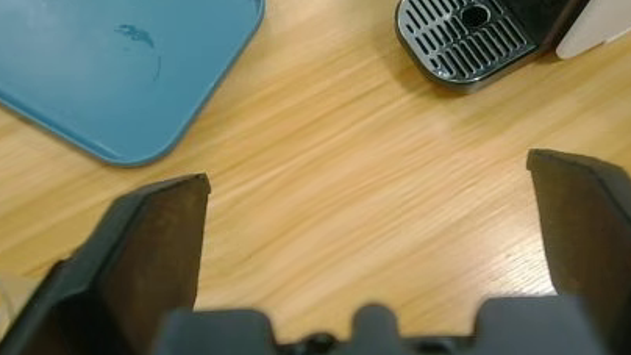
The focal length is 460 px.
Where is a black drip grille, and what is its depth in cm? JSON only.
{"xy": [453, 24], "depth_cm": 31.7}
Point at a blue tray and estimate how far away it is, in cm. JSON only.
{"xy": [92, 21], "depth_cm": 33.5}
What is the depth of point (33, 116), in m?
0.311
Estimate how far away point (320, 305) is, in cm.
29.1
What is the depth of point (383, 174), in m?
0.313
